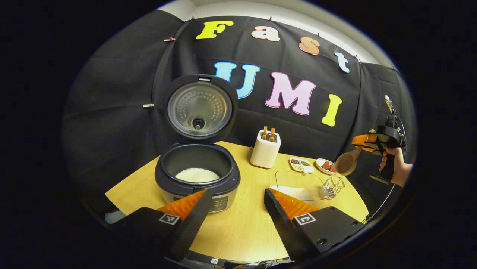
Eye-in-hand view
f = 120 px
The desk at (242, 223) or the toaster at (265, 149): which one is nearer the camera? The desk.
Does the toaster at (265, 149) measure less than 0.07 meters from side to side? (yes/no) No.
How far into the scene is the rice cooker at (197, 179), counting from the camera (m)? 0.364 meters.
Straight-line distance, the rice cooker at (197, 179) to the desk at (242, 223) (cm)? 22.4 centimeters.
